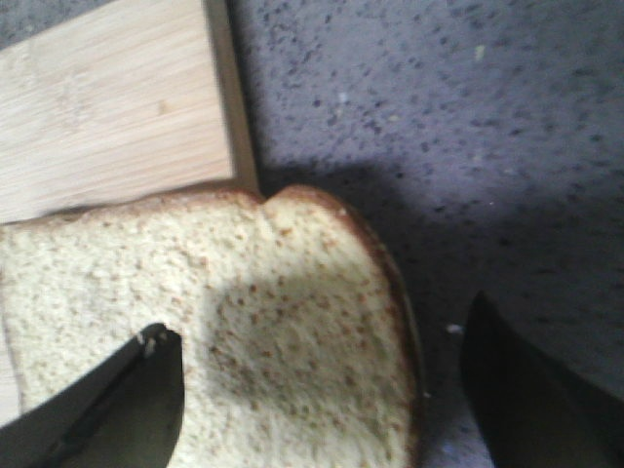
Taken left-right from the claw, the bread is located 1 cm to the left.
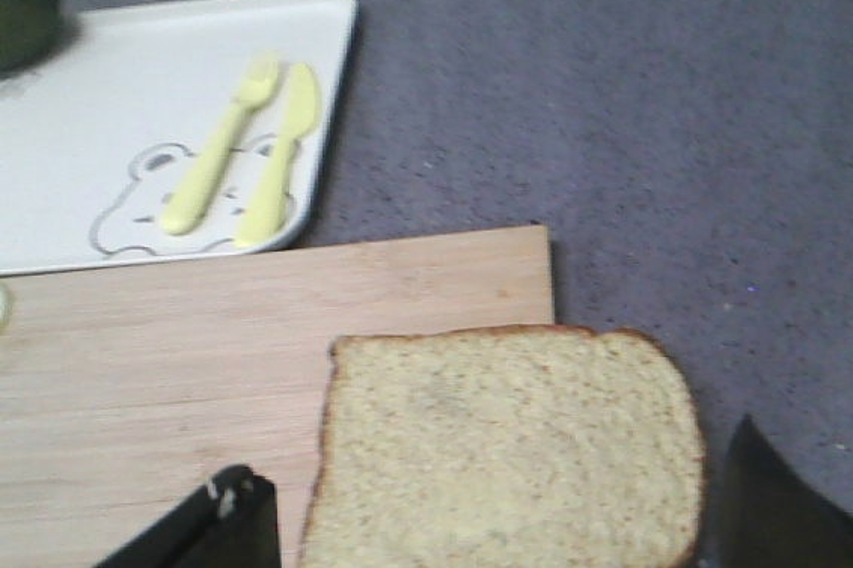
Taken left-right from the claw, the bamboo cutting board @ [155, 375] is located 15 cm to the left.
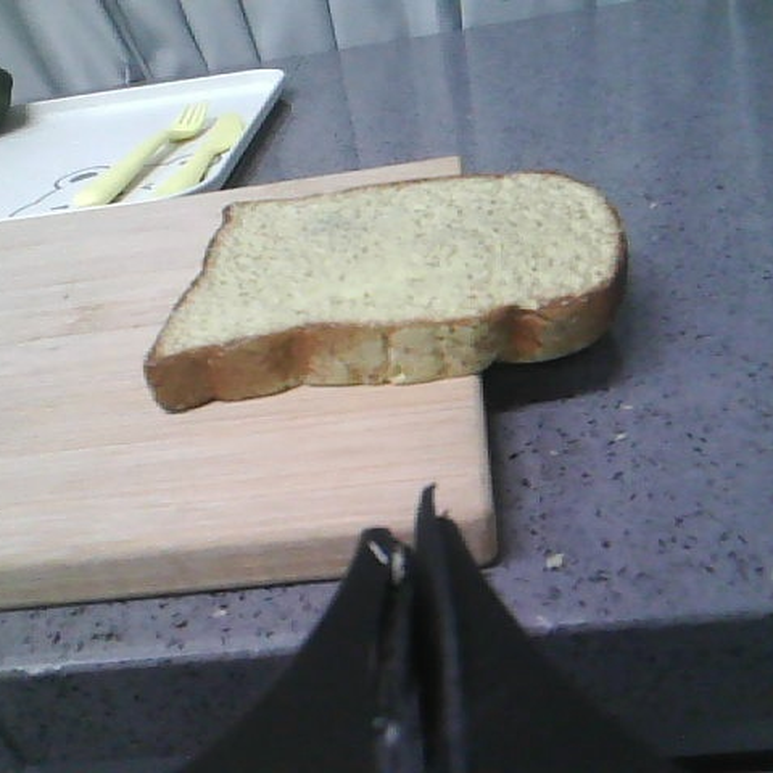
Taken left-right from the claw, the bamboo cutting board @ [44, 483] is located 10 cm to the left.
